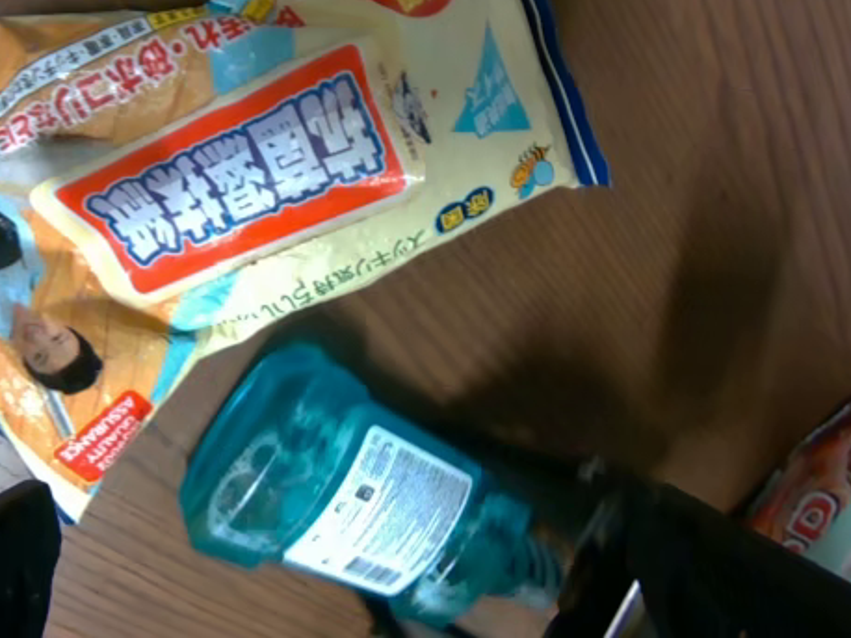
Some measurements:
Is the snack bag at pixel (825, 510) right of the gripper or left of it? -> right
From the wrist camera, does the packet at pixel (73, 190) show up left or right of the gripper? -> left
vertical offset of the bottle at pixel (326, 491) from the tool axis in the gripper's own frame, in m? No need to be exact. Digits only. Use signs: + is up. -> -0.08
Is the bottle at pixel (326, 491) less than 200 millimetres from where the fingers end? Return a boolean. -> true
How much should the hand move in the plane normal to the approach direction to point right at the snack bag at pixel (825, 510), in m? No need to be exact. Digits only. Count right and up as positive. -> [0.29, -0.19]
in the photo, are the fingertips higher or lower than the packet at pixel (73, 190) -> lower
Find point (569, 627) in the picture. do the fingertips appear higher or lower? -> higher
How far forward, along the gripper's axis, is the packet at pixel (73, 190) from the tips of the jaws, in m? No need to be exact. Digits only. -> 0.08
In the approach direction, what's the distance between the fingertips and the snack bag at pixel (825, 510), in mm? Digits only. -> 194
